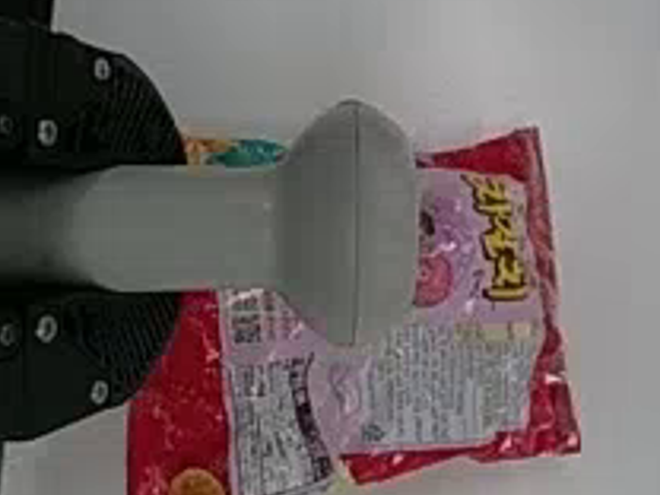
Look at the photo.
> Is it more than 12 centimeters from the camera to point (315, 372)? Reply YES or NO.
YES
> Is it more than 20 centimeters from the camera to point (490, 14)? Reply YES or NO.
YES
> Is it more than 14 centimeters from the camera to point (261, 350)? Reply YES or NO.
YES
> Is it more than 73 centimeters from the camera to point (163, 33)? Reply YES or NO.
NO
> Is it more than 60 centimeters from the camera to point (598, 55)? Reply YES or NO.
NO
> Is it more than 70 centimeters from the camera to point (198, 122)? Reply YES or NO.
NO
